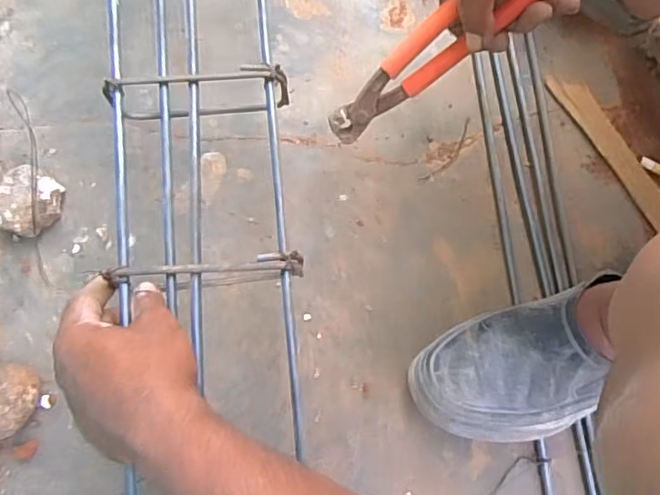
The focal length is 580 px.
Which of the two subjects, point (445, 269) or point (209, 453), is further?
point (445, 269)

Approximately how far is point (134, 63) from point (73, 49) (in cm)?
6.1

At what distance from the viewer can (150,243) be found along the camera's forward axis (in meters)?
0.582

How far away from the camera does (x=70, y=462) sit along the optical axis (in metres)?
0.549

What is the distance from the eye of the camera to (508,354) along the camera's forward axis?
0.517 metres

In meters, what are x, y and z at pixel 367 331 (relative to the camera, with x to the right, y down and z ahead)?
(0.037, 0.082, 0.568)

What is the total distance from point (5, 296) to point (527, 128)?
0.551m

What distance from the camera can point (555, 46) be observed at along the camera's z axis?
2.024 ft

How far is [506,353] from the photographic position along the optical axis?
20.34 inches

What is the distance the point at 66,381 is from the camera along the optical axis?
1.252 ft

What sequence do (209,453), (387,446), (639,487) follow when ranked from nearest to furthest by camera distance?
1. (639,487)
2. (209,453)
3. (387,446)

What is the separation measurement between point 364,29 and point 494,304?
0.320m

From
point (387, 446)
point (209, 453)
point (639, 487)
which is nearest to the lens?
point (639, 487)

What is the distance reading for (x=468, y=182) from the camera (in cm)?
60.0

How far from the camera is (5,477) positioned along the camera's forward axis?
543 millimetres

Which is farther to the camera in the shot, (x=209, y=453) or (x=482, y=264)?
(x=482, y=264)

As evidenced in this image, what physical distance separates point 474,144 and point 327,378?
0.284 m

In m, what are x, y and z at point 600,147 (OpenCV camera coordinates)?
(0.282, -0.104, 0.605)

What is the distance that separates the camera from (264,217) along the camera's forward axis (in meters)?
0.592

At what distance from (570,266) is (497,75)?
211 millimetres

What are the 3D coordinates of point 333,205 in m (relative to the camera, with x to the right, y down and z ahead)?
(0.004, -0.043, 0.595)

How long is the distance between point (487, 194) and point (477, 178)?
0.019 meters

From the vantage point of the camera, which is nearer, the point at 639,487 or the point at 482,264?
the point at 639,487
